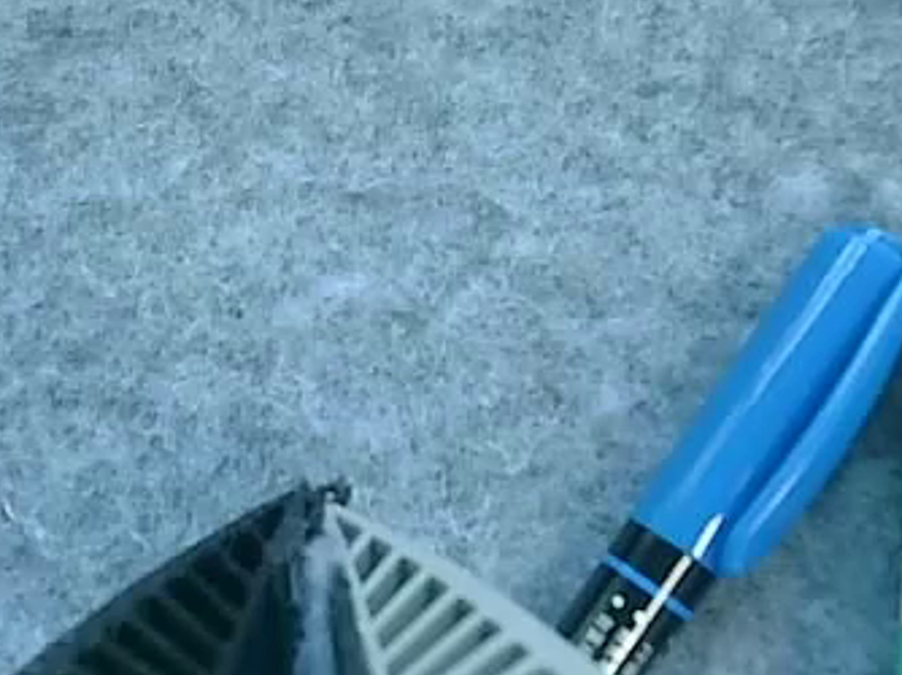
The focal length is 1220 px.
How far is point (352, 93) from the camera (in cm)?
15.9
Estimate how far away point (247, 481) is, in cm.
14.6
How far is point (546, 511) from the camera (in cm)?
14.0
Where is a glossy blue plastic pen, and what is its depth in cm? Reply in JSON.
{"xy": [757, 422], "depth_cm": 12.2}
